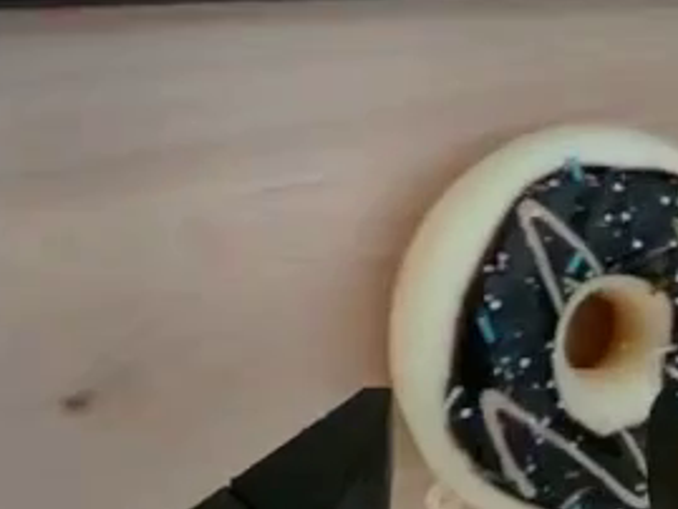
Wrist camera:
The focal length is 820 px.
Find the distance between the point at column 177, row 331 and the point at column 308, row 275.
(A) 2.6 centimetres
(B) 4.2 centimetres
A
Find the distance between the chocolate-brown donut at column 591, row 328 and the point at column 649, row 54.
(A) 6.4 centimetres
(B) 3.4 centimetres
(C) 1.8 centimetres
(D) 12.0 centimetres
A
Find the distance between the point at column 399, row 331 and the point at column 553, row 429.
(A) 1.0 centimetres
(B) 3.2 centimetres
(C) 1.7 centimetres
B
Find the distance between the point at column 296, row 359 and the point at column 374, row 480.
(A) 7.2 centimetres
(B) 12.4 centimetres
A
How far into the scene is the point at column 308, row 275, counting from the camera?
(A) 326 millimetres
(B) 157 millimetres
B
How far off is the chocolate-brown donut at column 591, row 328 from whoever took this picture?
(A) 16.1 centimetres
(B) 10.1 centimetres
A
